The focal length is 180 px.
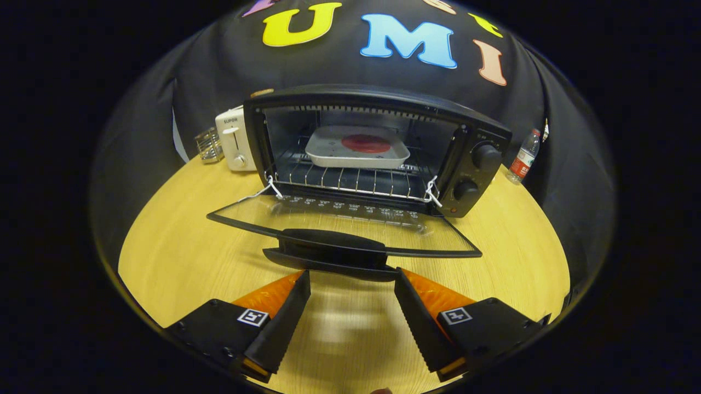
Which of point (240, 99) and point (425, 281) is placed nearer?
point (425, 281)

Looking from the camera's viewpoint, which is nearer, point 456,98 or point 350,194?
point 350,194

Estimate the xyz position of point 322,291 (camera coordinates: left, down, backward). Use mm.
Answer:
(34, 110, -156)

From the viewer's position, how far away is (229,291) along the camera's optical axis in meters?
0.131

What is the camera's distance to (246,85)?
388 millimetres

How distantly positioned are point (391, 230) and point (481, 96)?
0.641 meters

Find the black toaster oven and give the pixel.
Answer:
[378, 148]

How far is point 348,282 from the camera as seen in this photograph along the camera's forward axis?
16.8 centimetres

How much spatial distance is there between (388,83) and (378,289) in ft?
1.910

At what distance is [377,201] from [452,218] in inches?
5.16

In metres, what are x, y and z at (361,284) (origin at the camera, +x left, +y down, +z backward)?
(-0.007, 0.104, -0.167)

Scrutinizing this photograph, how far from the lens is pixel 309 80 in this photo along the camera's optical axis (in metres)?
0.412

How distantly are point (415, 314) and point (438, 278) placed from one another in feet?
0.371

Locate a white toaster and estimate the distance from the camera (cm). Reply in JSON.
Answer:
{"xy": [234, 139], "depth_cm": 24.3}

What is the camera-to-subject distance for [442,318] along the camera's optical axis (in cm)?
5.9

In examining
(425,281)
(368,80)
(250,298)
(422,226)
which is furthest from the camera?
(368,80)

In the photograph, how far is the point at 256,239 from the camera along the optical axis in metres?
0.194

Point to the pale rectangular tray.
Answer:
(356,154)

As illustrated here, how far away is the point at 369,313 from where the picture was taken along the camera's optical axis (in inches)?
5.50

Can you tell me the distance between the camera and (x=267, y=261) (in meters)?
0.175
